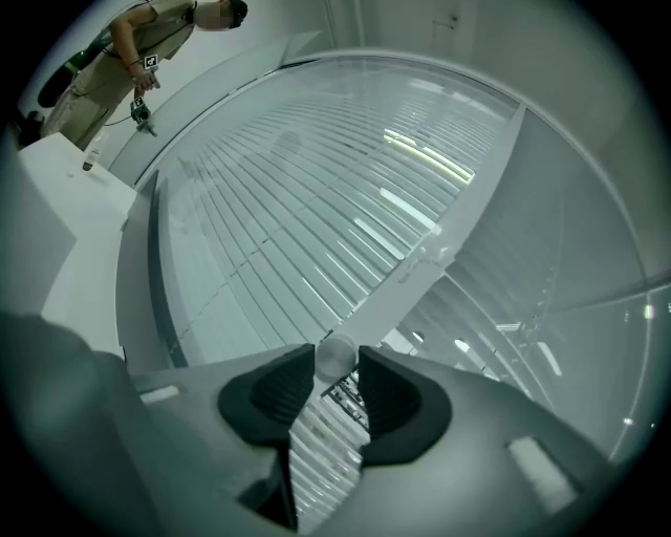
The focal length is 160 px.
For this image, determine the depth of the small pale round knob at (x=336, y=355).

Estimated at 11.4 cm.

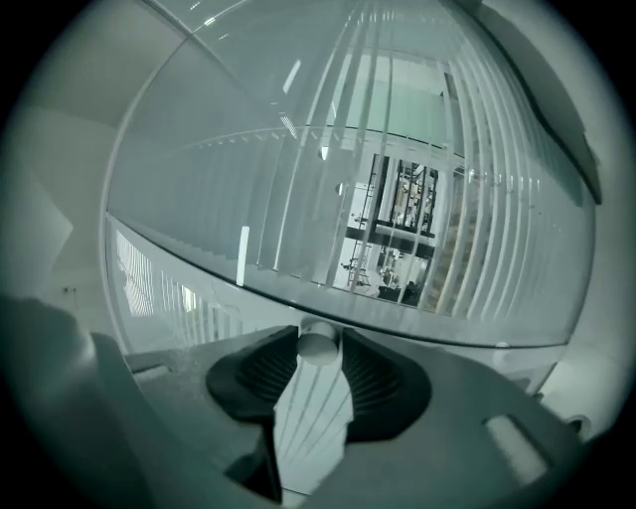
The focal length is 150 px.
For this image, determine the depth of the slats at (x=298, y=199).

Estimated at 13.7 cm.

